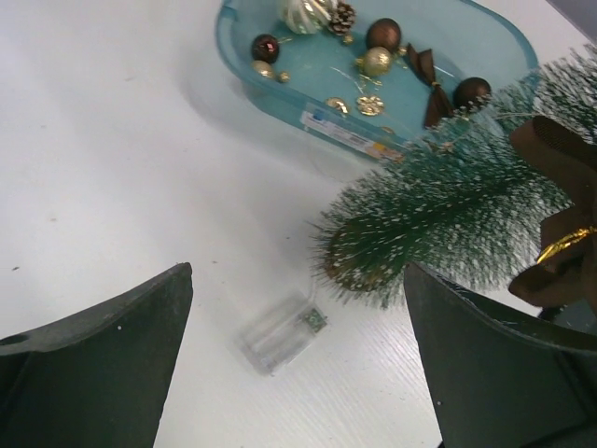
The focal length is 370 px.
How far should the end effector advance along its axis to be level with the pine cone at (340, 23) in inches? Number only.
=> 17.0
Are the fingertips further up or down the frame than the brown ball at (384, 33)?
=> down
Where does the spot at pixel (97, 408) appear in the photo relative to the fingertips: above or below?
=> below
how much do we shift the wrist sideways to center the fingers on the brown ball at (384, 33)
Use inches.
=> right: 4.4
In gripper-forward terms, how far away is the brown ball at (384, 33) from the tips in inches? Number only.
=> 16.1
